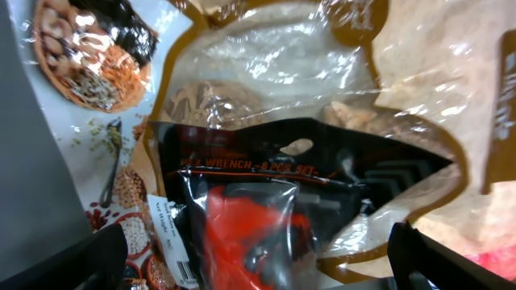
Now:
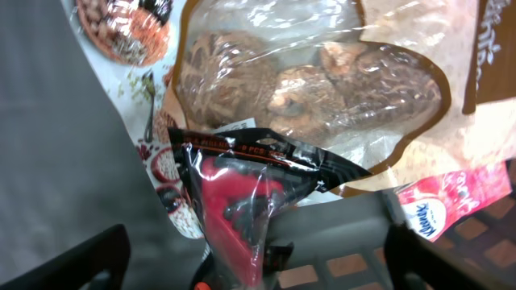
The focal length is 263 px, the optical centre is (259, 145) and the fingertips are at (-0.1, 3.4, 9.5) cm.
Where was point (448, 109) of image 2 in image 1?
[465, 188]
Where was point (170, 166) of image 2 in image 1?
[131, 236]
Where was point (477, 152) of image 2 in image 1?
[491, 234]
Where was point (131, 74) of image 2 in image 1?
[94, 120]
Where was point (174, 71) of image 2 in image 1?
[149, 122]
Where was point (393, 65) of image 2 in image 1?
[407, 134]
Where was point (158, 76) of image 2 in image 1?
[128, 127]
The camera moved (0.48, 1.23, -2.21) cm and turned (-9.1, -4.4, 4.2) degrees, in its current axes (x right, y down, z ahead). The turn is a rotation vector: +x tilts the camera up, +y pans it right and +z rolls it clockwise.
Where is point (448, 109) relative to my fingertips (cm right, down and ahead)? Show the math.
Same point in image 1: (465, 188)
Lens distortion: small
Corrected for the turn = (465, 188) rotated by (9.1, 4.4, -4.2) degrees = (499, 131)
Disparity in x = 499 - 448 = 51 px
Pixels from centre = 499 - 259 = 240 px
Depth = (focal length * move right - pixels from centre * move ahead) / disparity = (263 * 0.48 - 240 * (-2.21)) / 51 = (126.24 - (-530.4)) / 51 = 656.64 / 51 = 12.9 cm
Right of the camera = (x - centre x) * depth / focal length = (448 - 259) * 12.9 / 263 = 9.3 cm
Down from the camera = (y - centre y) * depth / focal length = (109 - 145) * 12.9 / 263 = -1.8 cm
Offset = (right, down, depth) - fingertips = (9.3, -1.8, 12.9) - (-0.1, 3.4, 9.5) = (9.4, -5.2, 3.4) cm
Between the fingers? no
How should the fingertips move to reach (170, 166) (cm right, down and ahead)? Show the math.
Same point in image 1: (131, 236)
Lens distortion: small
Corrected for the turn = (131, 236) rotated by (9.1, 4.4, -4.2) degrees = (165, 197)
Disparity in y = 197 - 166 = 31 px
Pixels from centre = 197 - 145 = 52 px
Depth = (focal length * move down - pixels from centre * move ahead) / disparity = (263 * 1.23 - 52 * (-2.21)) / 31 = (323.49 - (-114.92)) / 31 = 438.41 / 31 = 14.1 cm
Right of the camera = (x - centre x) * depth / focal length = (170 - 259) * 14.1 / 263 = -4.8 cm
Down from the camera = (y - centre y) * depth / focal length = (166 - 145) * 14.1 / 263 = 1.1 cm
Offset = (right, down, depth) - fingertips = (-4.8, 1.1, 14.1) - (-0.1, 3.4, 9.5) = (-4.7, -2.3, 4.6) cm
Between the fingers? no
